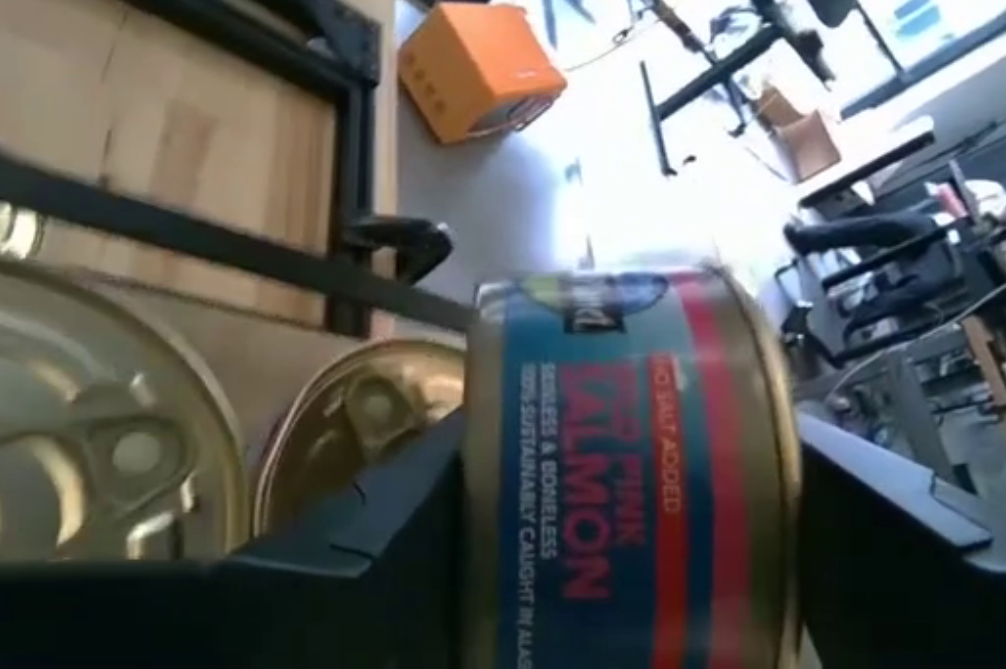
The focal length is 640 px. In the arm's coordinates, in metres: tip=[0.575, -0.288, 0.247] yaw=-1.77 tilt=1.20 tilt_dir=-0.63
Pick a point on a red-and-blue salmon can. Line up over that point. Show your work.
Red-and-blue salmon can: at (629, 476)
Going straight down, the gripper lands at: (136, 628)
Error right in the image: about -0.020 m, after correcting for the viewing angle (in raw pixels, the point is right of the landing spot)
Error up in the image: about -0.019 m, after correcting for the viewing angle (in raw pixels, the point is above the landing spot)
Image right, in the arm's axes = (cos(yaw), sin(yaw)) = (cos(-1.77), sin(-1.77)) = (-0.198, -0.980)
Image up, in the arm's axes = (-sin(yaw), cos(yaw)) = (0.980, -0.198)
Move = error right * image right + error up * image up = -0.020 * (-0.198, -0.980) + (-0.019) * (0.980, -0.198) = (-0.015, 0.023) m
Goal = tip + move = (0.575, -0.288) + (-0.015, 0.023) = (0.560, -0.265) m
Distance to move = sqrt((-0.015)^2 + 0.023^2) = 0.027 m
Lined up before moving (within 0.02 m)? 0.027 >= 0.02, so no
